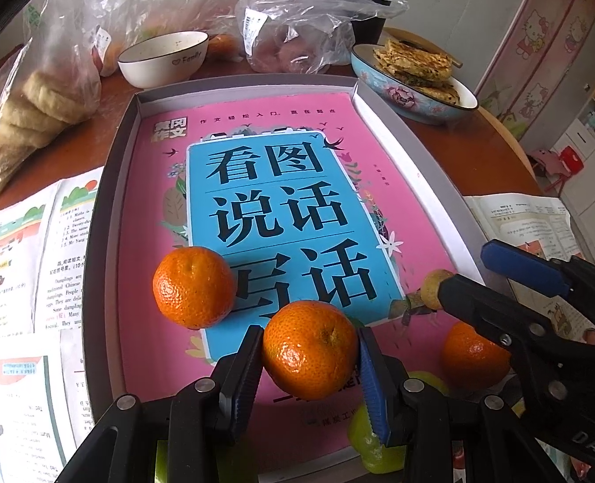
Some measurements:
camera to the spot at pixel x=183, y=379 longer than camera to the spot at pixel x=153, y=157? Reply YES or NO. NO.
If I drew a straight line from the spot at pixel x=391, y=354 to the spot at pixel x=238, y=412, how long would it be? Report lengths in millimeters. 93 mm.
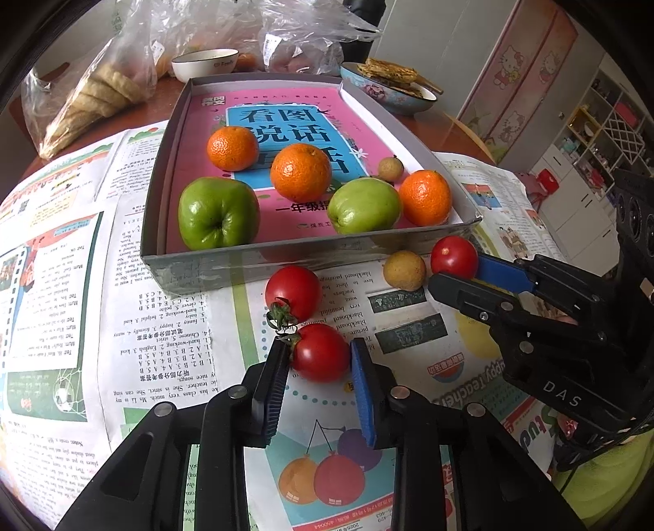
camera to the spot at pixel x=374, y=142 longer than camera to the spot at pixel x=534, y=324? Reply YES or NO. YES.
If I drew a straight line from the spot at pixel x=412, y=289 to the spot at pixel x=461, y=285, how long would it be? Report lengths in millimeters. 36 mm.
